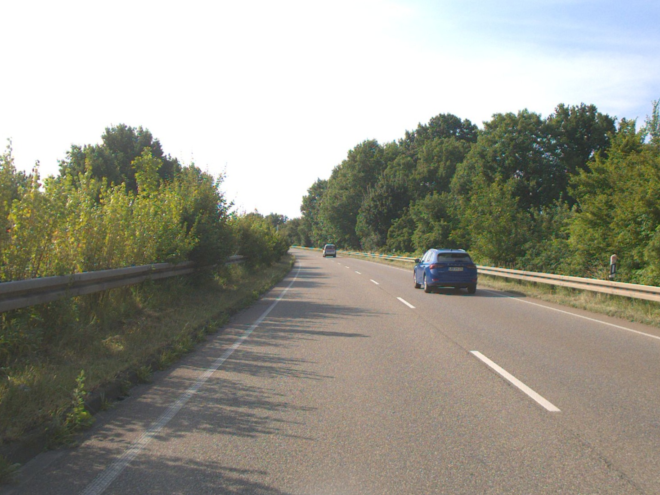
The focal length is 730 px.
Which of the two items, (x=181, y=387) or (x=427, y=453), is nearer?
(x=427, y=453)

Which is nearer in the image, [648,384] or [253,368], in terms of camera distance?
[648,384]

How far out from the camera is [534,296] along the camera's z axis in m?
22.6

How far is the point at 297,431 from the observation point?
612 centimetres

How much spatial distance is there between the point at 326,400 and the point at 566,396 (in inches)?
99.4

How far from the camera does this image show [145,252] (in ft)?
44.3

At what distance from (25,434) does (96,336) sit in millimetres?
4667

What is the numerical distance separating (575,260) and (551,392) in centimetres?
2366

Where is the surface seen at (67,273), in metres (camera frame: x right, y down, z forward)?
(-3.33, 0.32, 9.35)

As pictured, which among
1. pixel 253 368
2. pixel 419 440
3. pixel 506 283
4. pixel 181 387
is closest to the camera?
pixel 419 440

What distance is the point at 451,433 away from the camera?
594 centimetres

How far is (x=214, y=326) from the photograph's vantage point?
13.0 m

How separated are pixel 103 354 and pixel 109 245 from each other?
9.23ft

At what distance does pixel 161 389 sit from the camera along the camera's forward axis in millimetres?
7884

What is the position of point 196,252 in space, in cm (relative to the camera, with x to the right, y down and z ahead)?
(-335, 11, 1835)

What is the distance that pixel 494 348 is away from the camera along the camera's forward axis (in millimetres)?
11064

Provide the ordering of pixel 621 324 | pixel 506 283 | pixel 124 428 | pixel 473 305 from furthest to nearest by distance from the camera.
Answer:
1. pixel 506 283
2. pixel 473 305
3. pixel 621 324
4. pixel 124 428

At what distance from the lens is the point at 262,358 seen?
9.90 m

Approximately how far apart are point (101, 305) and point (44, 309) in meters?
2.55

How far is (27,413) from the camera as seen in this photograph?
5.79 m

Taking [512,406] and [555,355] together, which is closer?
[512,406]

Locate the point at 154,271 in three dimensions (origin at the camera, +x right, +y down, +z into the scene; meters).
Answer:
(-3.29, 0.42, 13.72)

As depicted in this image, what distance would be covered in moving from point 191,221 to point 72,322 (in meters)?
8.81
